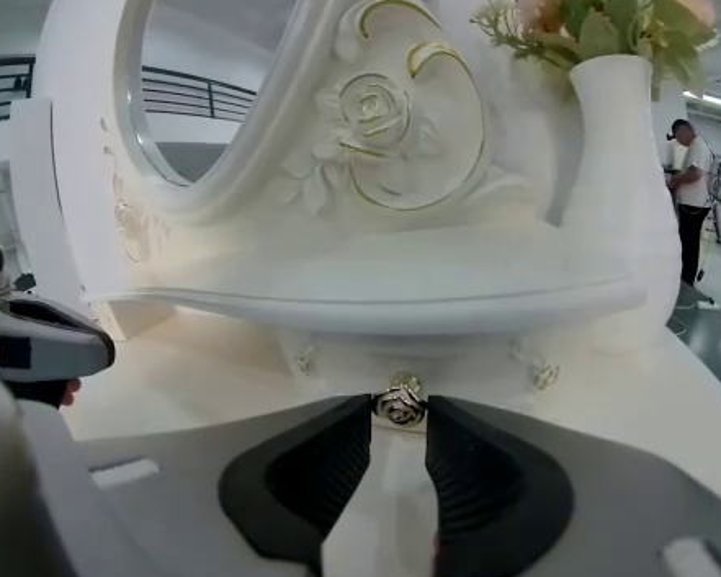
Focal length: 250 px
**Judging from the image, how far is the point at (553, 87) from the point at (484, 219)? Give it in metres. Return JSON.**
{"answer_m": 0.122}

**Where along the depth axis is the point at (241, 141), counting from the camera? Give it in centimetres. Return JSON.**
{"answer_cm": 22.1}

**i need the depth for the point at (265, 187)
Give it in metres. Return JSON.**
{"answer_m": 0.246}

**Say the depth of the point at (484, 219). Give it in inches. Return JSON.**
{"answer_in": 7.0}

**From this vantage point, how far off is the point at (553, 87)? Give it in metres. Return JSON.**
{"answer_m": 0.120}

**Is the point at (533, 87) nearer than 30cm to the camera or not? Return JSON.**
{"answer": true}

